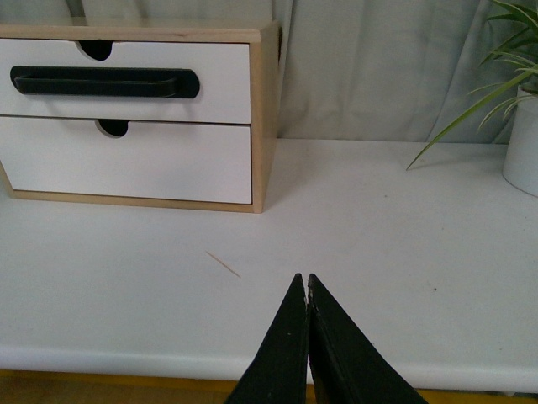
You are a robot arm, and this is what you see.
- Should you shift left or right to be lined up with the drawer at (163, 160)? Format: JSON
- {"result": "left"}
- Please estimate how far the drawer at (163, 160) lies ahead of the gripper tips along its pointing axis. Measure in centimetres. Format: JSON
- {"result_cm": 30}
